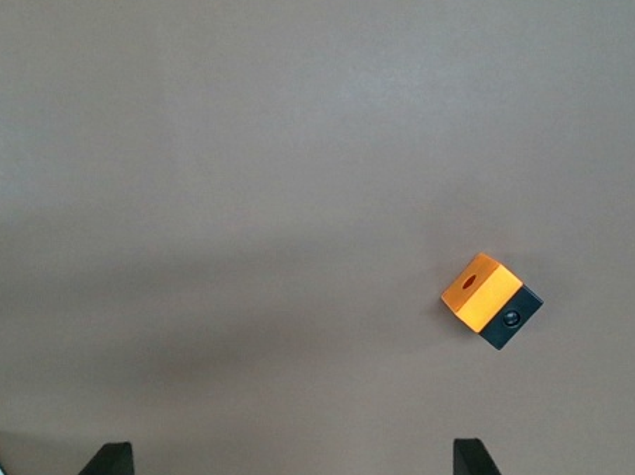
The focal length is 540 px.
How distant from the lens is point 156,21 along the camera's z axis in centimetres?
59.2

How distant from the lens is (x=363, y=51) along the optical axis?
597mm

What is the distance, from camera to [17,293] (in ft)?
2.09

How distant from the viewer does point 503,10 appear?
23.21 inches

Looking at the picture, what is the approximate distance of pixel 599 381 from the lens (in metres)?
0.66

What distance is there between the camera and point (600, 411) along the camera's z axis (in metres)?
0.67

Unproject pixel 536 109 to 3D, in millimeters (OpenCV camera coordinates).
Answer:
(246, -144, 606)

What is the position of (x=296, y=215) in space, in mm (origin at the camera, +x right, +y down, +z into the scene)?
(-24, -26, 625)

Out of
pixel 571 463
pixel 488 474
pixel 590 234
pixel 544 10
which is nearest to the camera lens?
pixel 488 474

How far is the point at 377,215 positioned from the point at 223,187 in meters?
0.18

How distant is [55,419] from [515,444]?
572 millimetres

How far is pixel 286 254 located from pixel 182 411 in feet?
0.77

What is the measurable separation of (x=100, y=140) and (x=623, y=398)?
70.0 centimetres

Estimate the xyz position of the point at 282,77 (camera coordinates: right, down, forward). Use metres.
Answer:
(-0.038, -0.176, 0.601)

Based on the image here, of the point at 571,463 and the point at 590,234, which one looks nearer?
the point at 590,234

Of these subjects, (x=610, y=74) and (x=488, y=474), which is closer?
(x=488, y=474)

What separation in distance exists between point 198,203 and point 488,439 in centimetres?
46.0

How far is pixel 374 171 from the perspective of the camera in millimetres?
617

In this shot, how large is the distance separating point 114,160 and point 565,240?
1.732 feet

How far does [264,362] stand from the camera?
65.2 centimetres

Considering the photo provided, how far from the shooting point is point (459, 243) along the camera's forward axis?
24.82 inches

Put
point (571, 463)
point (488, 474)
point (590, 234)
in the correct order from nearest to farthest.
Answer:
point (488, 474) < point (590, 234) < point (571, 463)
